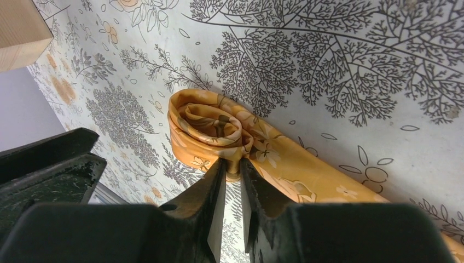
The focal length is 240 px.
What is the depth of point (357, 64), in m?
0.092
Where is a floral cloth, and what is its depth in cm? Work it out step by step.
Location: (216, 130)
Opposite edges: (168, 116), (378, 194)
Apparent size = √((378 − 168)² + (194 − 116)²) = 224 px
True size ≈ 11.9 cm
Distance = focal length × true size / apparent size = 240 × 11.9 / 224 = 12.8 cm
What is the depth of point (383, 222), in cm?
3.1
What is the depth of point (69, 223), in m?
0.032
